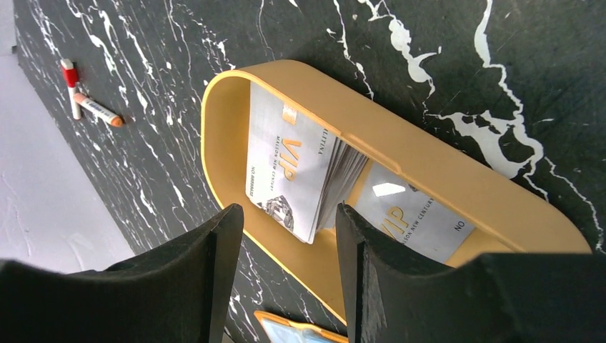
The spot at <549, 239> lies at roughly 96 millimetres from the camera.
Of the spot at <73, 259> and the spot at <246, 51>, the one nearer the lens is the spot at <246, 51>.
Between the spot at <73, 259> and the spot at <549, 239>, the distance is 765 millimetres.
Of the spot at <567, 287> and the spot at <411, 231>, the one sitting further away is the spot at <411, 231>.
Of the spot at <295, 181> and the spot at <177, 285>, the lower depth value goes to the spot at <177, 285>.
Taking depth into account, the spot at <411, 231> and the spot at <295, 181> are 65 millimetres apart.
